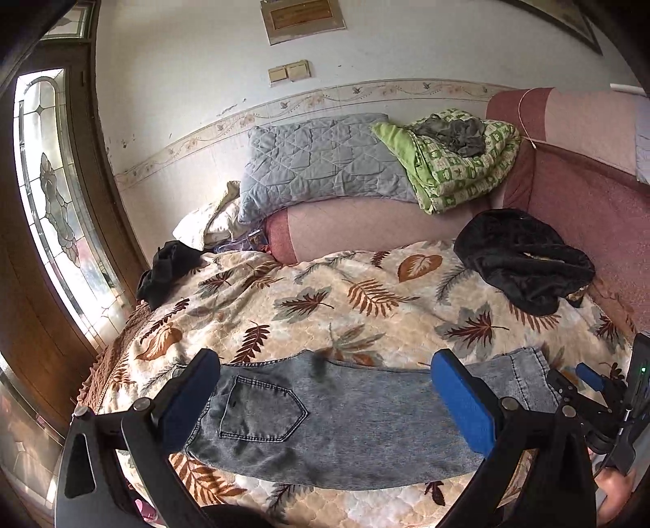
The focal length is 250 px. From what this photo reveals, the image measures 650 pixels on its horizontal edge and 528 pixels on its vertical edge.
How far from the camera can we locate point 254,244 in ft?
2.793

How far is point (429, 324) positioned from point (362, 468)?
0.296 metres

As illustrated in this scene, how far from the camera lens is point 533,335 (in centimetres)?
34.8

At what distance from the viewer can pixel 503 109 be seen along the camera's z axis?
0.599 metres

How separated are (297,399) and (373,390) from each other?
0.118 metres

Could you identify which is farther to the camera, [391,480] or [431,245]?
[431,245]

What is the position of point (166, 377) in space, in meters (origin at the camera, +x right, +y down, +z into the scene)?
(-0.349, 0.217, 0.442)

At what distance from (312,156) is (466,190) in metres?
0.499

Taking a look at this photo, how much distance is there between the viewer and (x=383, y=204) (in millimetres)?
750

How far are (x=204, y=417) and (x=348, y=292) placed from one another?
1.389 ft

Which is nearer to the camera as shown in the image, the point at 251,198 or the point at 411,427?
the point at 411,427

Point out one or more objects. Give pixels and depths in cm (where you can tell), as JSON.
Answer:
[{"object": "window", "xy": [53, 202]}, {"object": "leaf-print blanket", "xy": [365, 296], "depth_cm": 57.5}, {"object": "jeans", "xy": [345, 426], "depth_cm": 30.8}]

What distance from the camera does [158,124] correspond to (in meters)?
0.850

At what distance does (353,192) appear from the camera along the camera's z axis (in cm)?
74.3

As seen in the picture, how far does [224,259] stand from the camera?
2.738 feet

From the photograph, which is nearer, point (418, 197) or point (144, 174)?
point (418, 197)

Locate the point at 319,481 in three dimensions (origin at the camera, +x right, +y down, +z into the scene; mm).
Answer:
(-6, 245, 230)

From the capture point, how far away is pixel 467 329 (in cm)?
42.2
